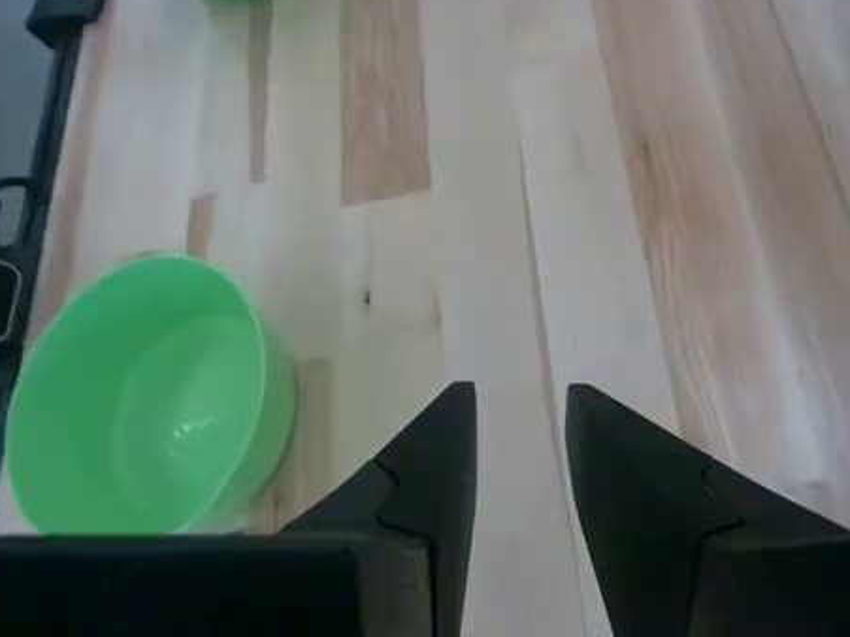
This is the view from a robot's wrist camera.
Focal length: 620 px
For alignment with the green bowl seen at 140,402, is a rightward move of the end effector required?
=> No
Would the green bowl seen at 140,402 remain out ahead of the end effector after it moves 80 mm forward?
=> Yes
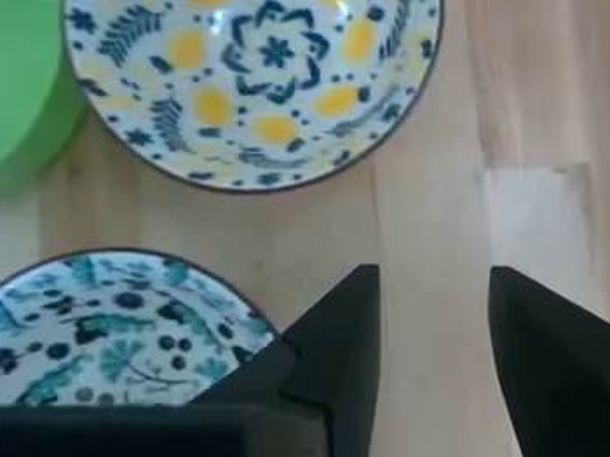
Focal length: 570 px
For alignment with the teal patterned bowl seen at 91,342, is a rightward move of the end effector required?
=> No
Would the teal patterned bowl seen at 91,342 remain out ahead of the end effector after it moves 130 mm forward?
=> No
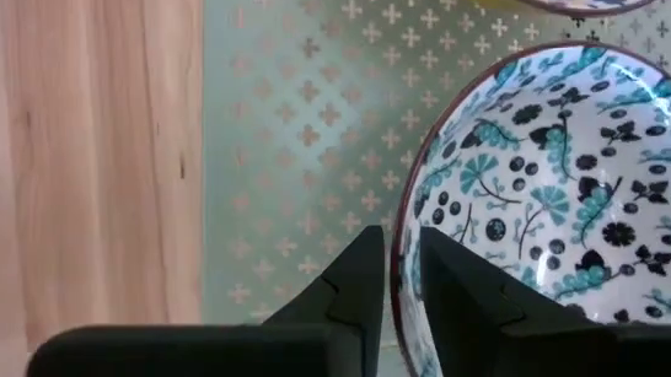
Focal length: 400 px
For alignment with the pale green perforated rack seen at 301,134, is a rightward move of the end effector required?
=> No
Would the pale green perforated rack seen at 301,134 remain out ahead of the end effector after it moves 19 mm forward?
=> Yes
